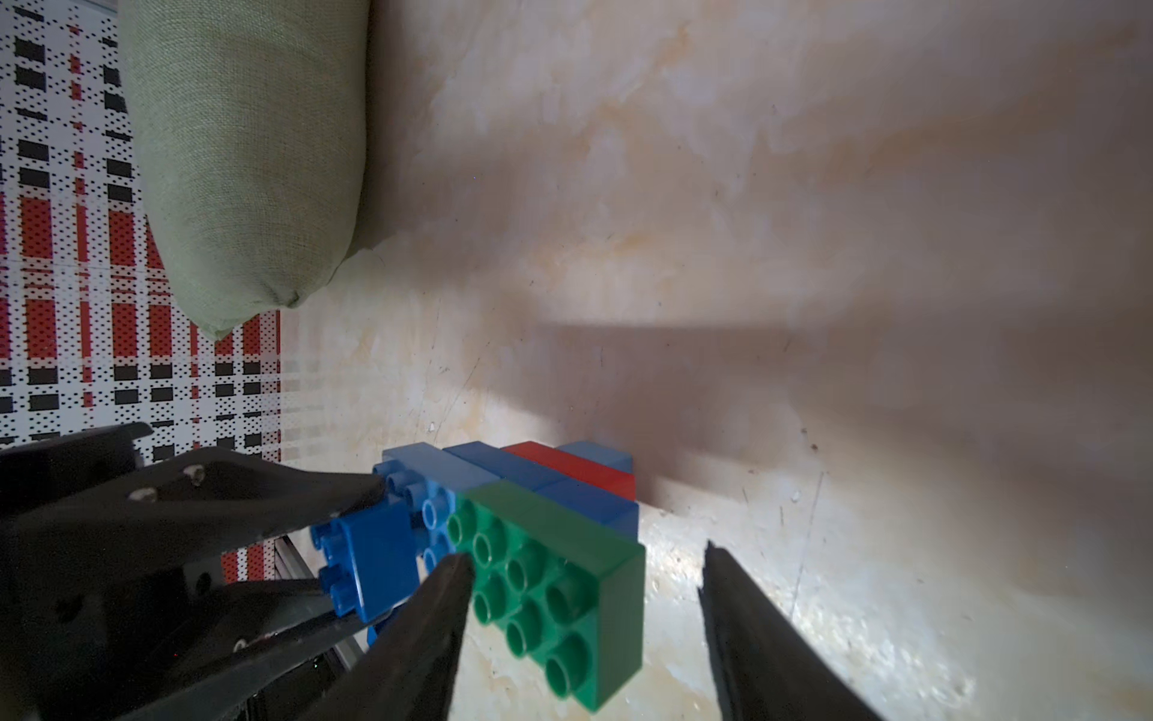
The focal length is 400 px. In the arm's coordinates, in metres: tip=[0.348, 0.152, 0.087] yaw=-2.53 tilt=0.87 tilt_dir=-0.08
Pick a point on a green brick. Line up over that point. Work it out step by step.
Green brick: pixel (558, 592)
Spot straight below the gripper: (583, 584)
Error right in the image ≈ 0.001 m
Error up in the image ≈ 0.002 m
Image right, in the arm's axes = (cos(yaw), sin(yaw)) = (cos(-2.53), sin(-2.53)) = (-0.819, -0.574)
Image up, in the arm's axes = (-sin(yaw), cos(yaw)) = (0.574, -0.819)
Move = error right × image right + error up × image up = 0.001 × (-0.819, -0.574) + 0.002 × (0.574, -0.819) = (0.000, -0.002) m
Target = tip + move = (0.348, 0.152) + (0.000, -0.002) = (0.348, 0.150) m
Length of the move = √(0.000² + (-0.002)²) = 0.002 m
Already lined up (within 0.02 m)? 0.002 < 0.02, so yes
